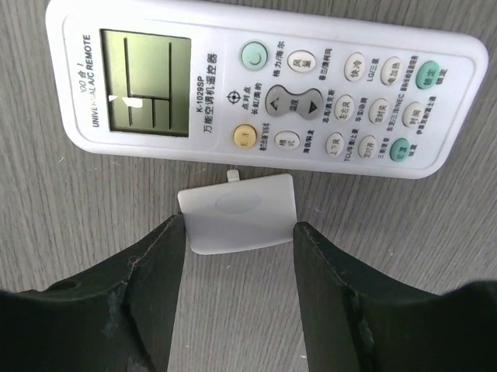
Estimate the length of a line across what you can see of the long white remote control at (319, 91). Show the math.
Real size: about 12.9 cm
Edge pixels: (54, 69), (471, 104)
Size in the image = sqrt((471 - 54)^2 + (104 - 69)^2) = 418 px
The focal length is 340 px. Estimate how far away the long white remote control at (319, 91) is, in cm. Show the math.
Depth = focal length * real size / size in the image = 340 * 12.9 / 418 = 10.5 cm
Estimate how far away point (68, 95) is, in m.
0.101
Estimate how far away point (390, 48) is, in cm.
9.8
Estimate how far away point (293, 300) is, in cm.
8.6
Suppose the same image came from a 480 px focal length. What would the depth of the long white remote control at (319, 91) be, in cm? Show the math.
Depth = focal length * real size / size in the image = 480 * 12.9 / 418 = 14.8 cm
